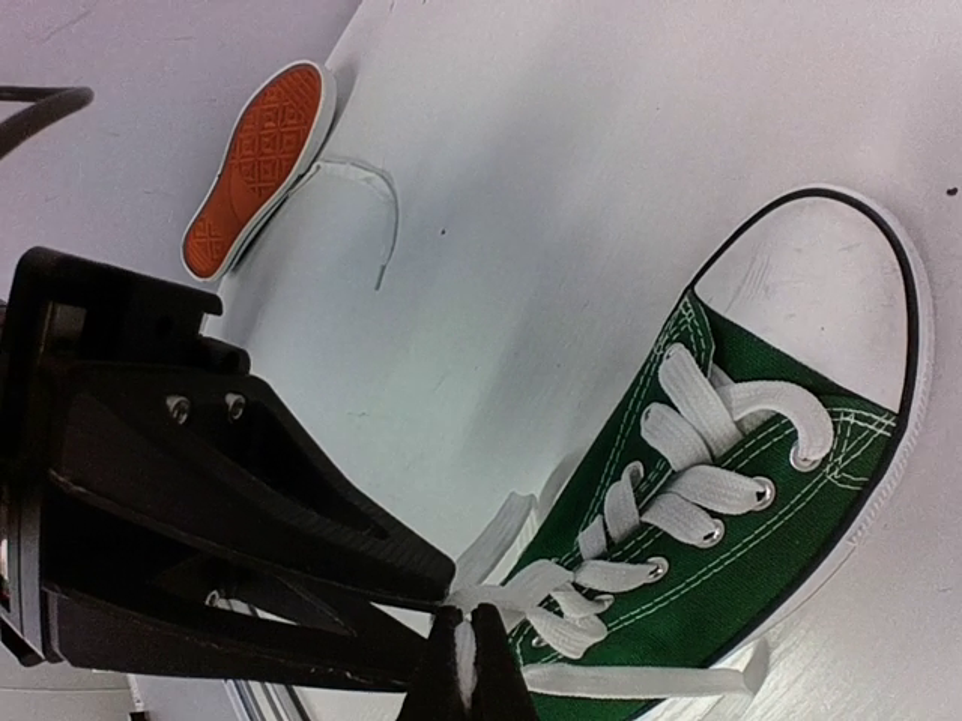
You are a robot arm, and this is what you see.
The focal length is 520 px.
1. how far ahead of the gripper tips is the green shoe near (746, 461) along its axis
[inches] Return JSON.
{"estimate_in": 1.3}
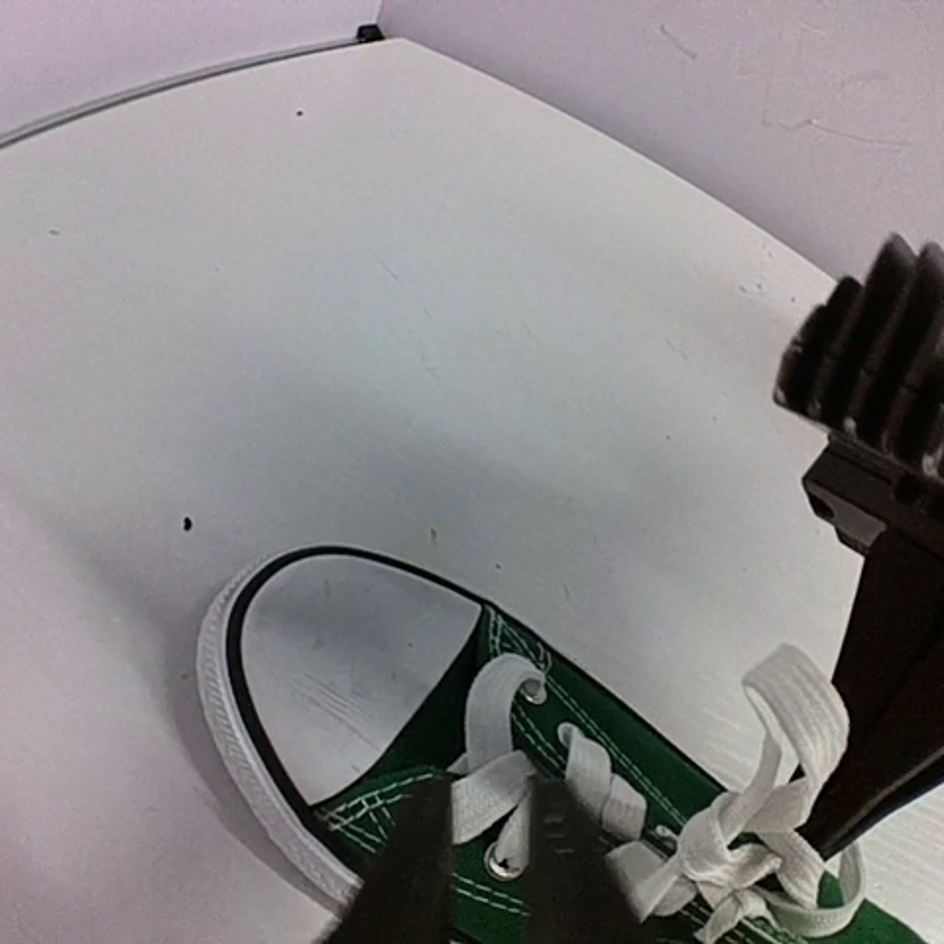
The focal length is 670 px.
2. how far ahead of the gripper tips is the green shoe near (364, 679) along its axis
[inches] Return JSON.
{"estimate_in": 1.8}
